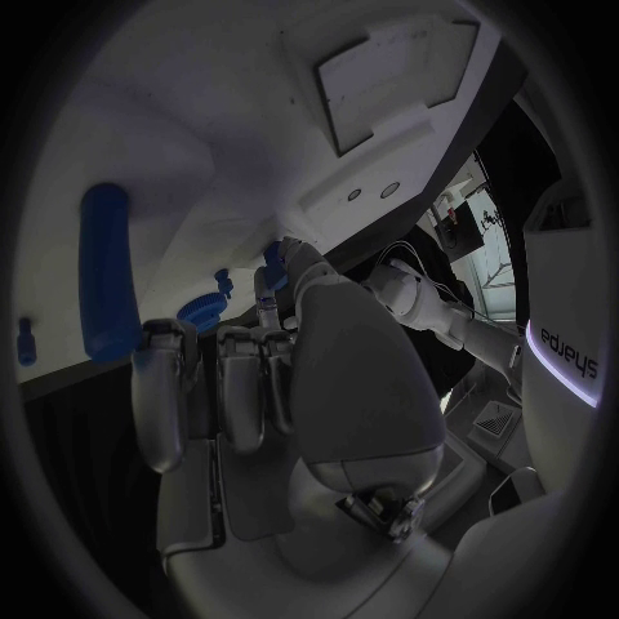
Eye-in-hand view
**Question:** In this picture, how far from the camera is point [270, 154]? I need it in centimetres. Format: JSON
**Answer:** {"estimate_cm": 6.9}

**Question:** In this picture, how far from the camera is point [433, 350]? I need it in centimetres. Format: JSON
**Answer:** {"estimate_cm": 111.6}

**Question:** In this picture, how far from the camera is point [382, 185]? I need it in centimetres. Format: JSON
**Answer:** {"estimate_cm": 13.2}

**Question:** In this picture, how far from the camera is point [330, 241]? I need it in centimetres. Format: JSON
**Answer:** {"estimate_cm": 22.7}

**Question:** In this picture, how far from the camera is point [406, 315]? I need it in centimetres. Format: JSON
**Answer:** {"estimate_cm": 37.3}

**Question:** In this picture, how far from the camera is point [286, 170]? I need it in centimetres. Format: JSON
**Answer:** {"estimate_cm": 8.5}

